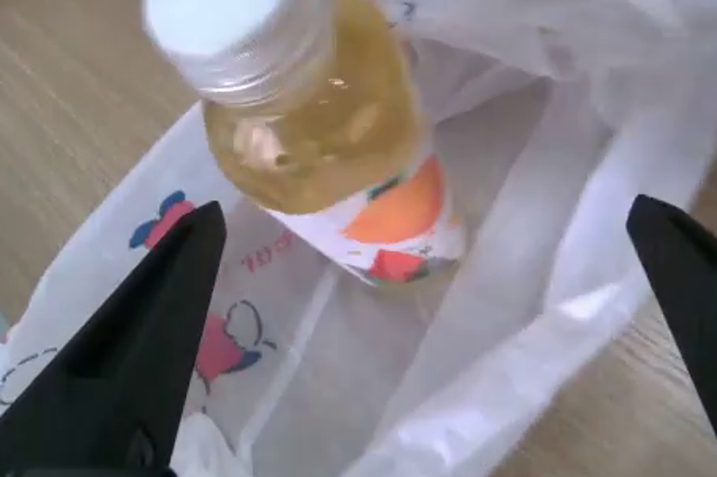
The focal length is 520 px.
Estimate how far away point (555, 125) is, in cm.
25.8
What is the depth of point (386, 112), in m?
0.130
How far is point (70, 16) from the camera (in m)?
0.412
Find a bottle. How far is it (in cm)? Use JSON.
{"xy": [285, 48], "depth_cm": 10.0}
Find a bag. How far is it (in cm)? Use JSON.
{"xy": [370, 392], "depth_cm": 25.0}
